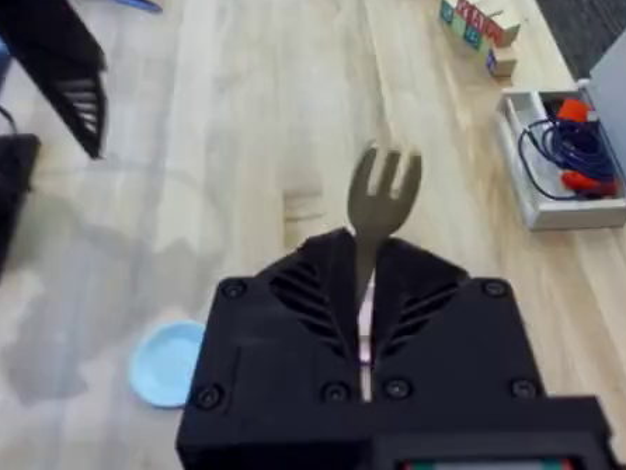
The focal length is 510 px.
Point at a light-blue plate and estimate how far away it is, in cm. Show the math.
Position in the image: (164, 358)
Edges: (152, 405), (174, 322)
Span in pixels = √((174 − 152)² + (405 − 322)²) = 86 px
True span ≈ 7.5 cm
Distance from the camera = focal length × true span / span in pixels = 510 × 7.5 / 86 = 44.5 cm
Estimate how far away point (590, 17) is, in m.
2.171
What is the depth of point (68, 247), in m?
0.545
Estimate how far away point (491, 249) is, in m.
0.559
